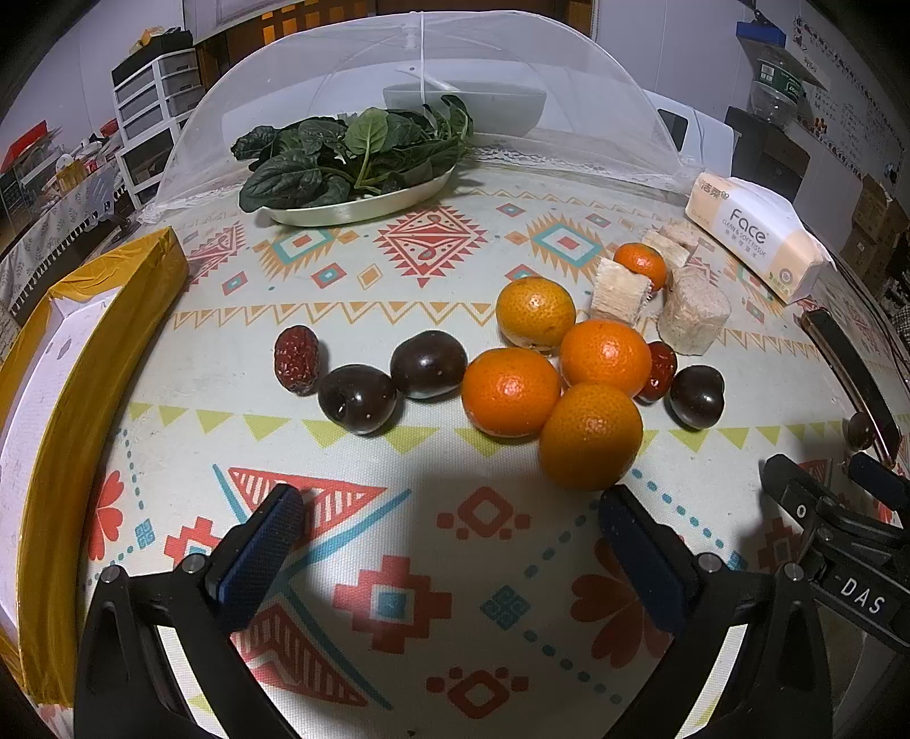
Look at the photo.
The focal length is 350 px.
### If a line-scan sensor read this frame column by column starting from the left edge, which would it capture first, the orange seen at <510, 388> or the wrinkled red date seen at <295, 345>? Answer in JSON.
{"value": "the wrinkled red date"}

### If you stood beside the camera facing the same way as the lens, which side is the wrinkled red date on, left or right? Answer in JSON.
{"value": "left"}

